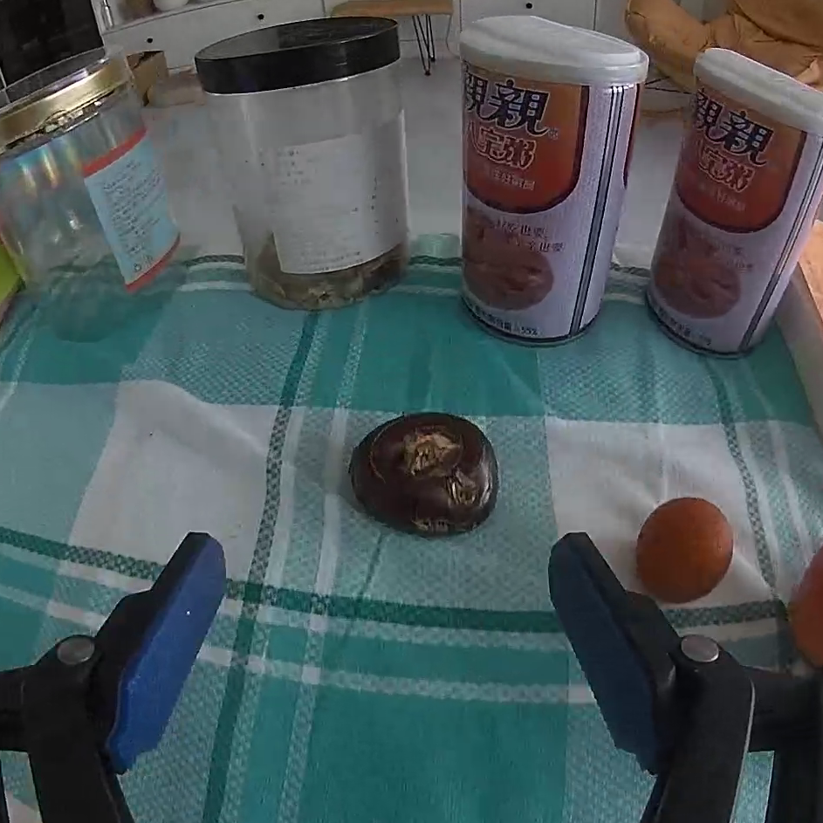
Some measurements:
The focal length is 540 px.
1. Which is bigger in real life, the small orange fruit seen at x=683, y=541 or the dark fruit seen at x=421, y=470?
The dark fruit.
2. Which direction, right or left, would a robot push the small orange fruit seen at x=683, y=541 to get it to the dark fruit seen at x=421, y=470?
Left.
